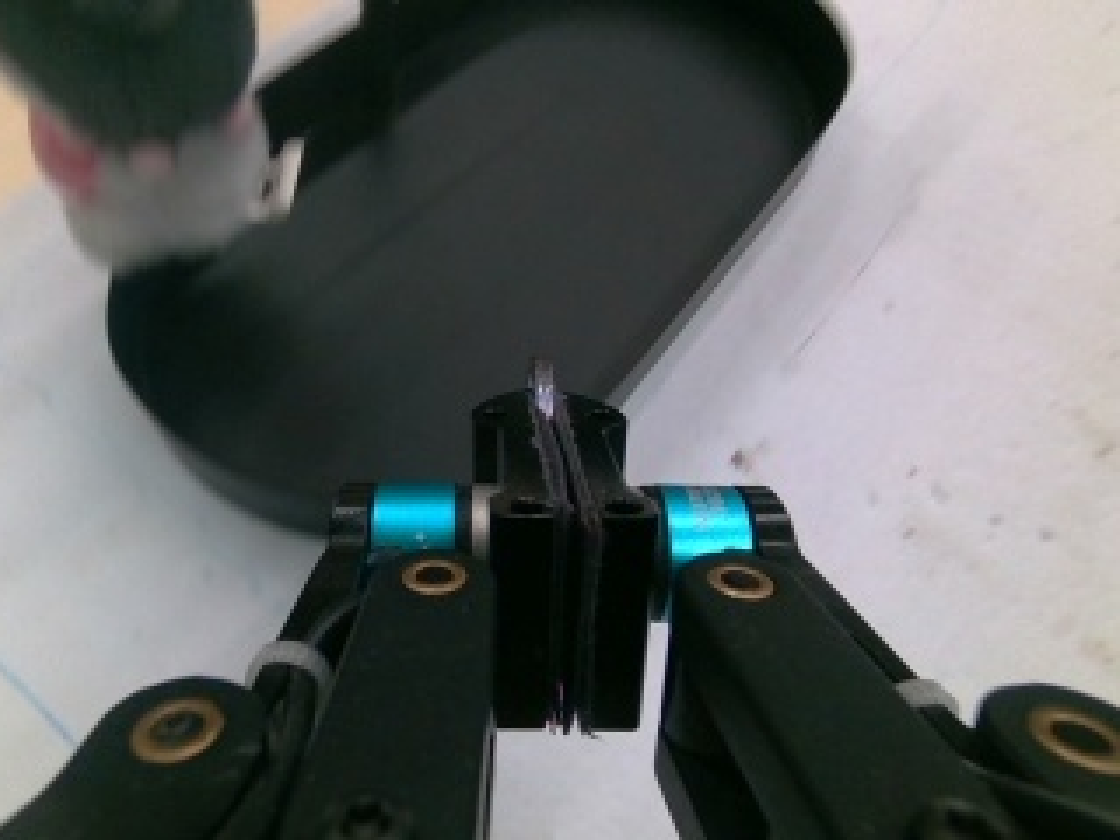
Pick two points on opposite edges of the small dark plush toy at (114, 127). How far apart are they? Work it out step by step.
True span ≈ 5.1 cm
Edges: (31, 138), (257, 109)
Span in the image = sqrt((257 - 31)^2 + (138 - 109)^2) = 228 px
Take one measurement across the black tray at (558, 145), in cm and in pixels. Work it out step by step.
True span ≈ 15.3 cm
Edges: (302, 64), (649, 359)
Span in the image = sqrt((649 - 302)^2 + (359 - 64)^2) = 455 px
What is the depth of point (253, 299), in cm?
24.1
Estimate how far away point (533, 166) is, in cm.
27.9
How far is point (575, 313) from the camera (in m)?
0.245
